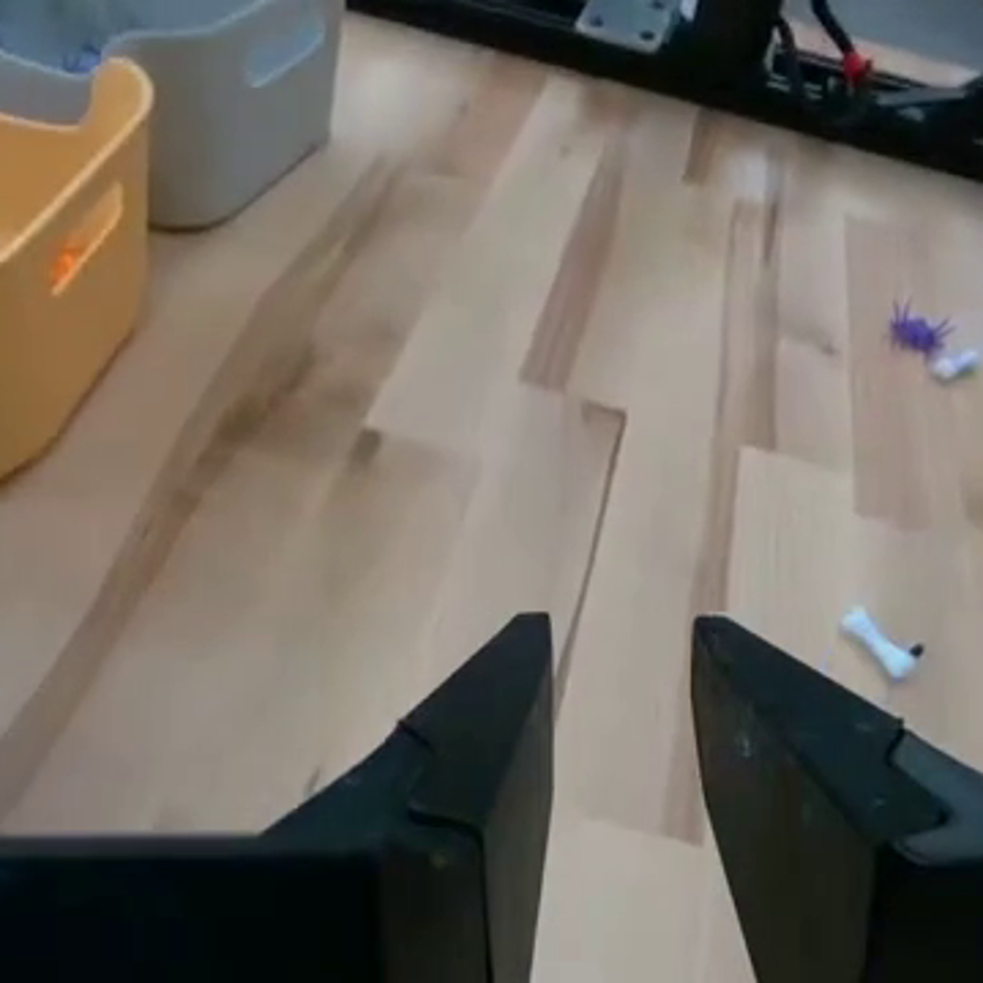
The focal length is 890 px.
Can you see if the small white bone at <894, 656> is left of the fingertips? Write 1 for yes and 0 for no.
0
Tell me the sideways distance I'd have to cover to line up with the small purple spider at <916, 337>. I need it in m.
Roughly 0.155 metres right.
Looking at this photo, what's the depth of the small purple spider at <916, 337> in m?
Maybe 0.396 metres.
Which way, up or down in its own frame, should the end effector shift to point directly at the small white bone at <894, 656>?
Shift down.
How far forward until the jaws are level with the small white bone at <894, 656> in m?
Roughly 0.145 metres.
